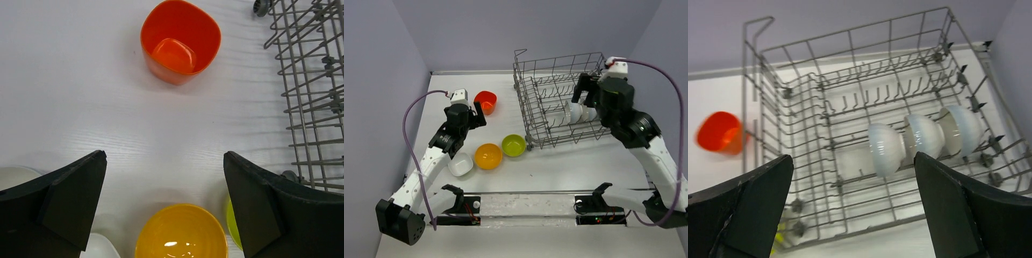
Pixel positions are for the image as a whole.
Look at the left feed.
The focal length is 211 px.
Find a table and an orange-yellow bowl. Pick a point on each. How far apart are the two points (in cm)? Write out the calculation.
Table: pixel (81, 107), depth ≈ 33.0 cm
Orange-yellow bowl: pixel (180, 238), depth ≈ 31.5 cm
Gap in the image plane ≈ 25.3 cm
Depth gap = 33.0 − 31.5 = 1.5 cm
Total distance = √(gap in the image plane² + depth gap²) = √(25.3² + 1.5²) = 25.3 cm
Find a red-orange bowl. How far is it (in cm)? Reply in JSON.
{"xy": [180, 40], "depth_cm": 36.6}
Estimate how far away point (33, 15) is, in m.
0.342
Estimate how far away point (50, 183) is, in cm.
8.8
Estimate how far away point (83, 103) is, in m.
0.331
